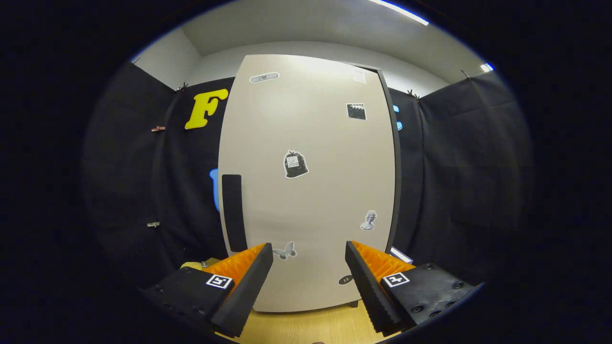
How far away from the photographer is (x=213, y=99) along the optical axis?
2.391ft

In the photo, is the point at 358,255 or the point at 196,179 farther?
the point at 196,179

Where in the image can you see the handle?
(234,212)

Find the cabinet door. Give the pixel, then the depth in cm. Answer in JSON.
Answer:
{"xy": [311, 191], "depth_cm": 27.7}

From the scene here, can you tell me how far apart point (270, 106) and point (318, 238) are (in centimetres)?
30.2

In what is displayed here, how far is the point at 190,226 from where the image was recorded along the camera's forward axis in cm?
68.3

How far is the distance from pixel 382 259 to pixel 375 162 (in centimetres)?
23.9

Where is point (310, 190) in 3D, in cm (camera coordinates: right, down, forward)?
(0.1, 2.5, 27.7)

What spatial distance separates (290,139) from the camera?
0.27 m

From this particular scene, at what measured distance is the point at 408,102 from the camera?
83.4 centimetres

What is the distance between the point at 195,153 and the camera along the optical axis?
0.71 m

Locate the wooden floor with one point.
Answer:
[306, 327]

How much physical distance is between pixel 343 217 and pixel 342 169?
107 millimetres

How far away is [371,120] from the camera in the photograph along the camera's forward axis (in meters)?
0.30

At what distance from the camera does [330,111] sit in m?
0.28

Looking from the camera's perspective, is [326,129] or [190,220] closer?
[326,129]

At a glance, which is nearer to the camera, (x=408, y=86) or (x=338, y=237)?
(x=338, y=237)

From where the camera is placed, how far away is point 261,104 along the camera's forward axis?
0.836ft

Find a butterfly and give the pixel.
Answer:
(287, 251)

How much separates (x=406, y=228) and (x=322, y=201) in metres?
0.87

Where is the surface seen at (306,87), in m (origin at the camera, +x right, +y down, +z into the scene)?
(-0.006, -0.214, 0.270)
